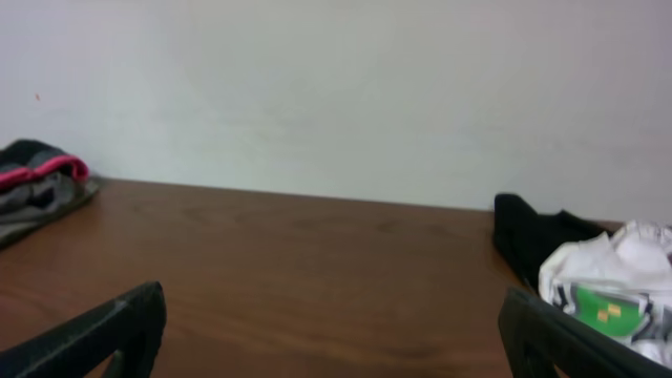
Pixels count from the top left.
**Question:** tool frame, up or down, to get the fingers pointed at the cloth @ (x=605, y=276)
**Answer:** down

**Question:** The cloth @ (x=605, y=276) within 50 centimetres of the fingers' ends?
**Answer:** yes

